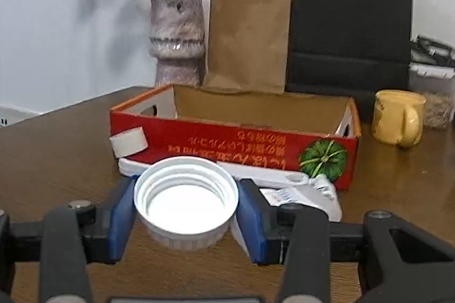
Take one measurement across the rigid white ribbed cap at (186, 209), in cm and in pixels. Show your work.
Real size ≈ 3.3 cm
Edges: (186, 156), (186, 250)
Size in the image = 250 − 156 = 94 px
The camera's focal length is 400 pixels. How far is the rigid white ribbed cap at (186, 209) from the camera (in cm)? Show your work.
Distance = focal length × real size / size in the image = 400 × 3.3 / 94 = 14.0 cm
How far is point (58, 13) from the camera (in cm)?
123.4
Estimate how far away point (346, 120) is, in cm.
60.1
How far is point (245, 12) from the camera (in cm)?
90.3
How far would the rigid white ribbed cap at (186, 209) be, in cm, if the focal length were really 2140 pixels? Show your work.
Distance = focal length × real size / size in the image = 2140 × 3.3 / 94 = 75.1 cm
